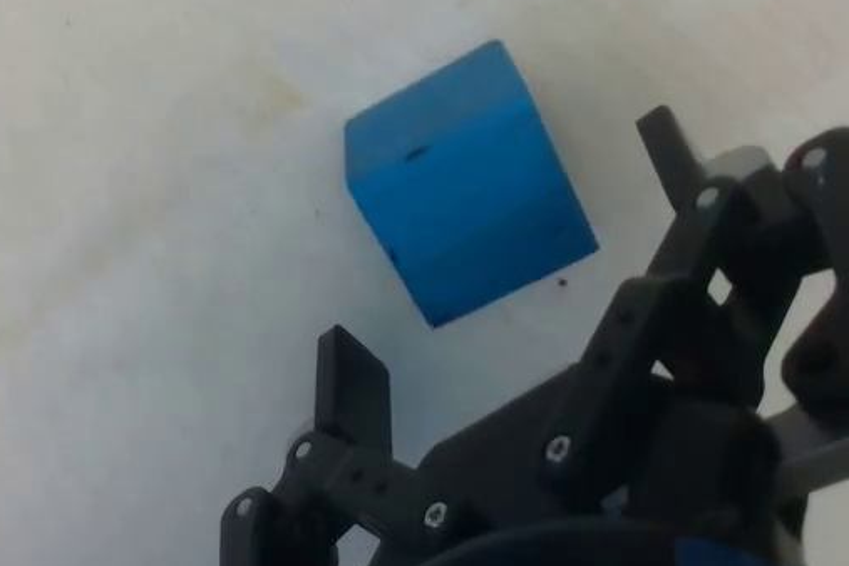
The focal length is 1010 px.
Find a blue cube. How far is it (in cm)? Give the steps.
Location: (471, 181)
Opposite edges: (376, 235), (552, 141)
Size in the image = √((552 - 376)² + (235 - 141)²) = 200 px
Real size ≈ 4.7 cm
Distance = focal length × real size / size in the image = 1010 × 4.7 / 200 = 23.7 cm
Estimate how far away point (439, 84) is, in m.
0.271
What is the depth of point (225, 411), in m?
0.350
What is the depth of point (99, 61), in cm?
28.5
